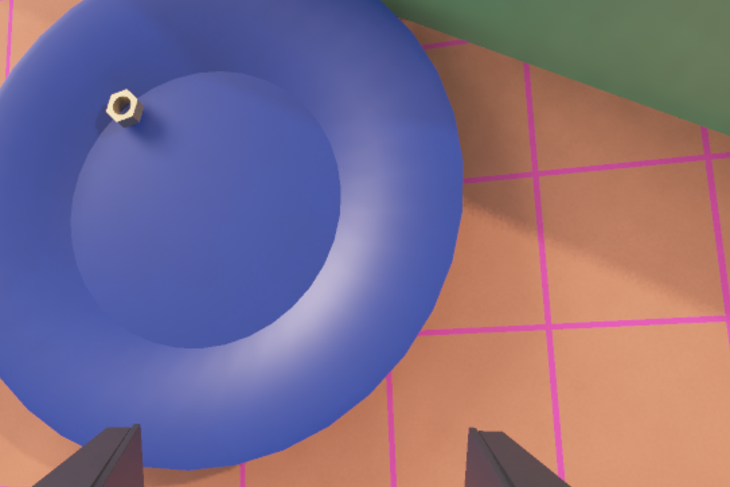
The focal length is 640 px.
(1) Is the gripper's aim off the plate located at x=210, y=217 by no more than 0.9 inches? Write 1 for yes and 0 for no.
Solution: 0
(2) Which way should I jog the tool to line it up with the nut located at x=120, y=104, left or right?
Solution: left
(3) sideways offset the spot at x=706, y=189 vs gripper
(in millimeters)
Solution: 107 millimeters to the right
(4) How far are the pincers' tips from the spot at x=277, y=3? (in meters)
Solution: about 0.14 meters
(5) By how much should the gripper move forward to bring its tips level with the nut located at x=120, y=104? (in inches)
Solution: about 4 inches
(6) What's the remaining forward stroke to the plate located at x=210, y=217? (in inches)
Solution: about 4 inches
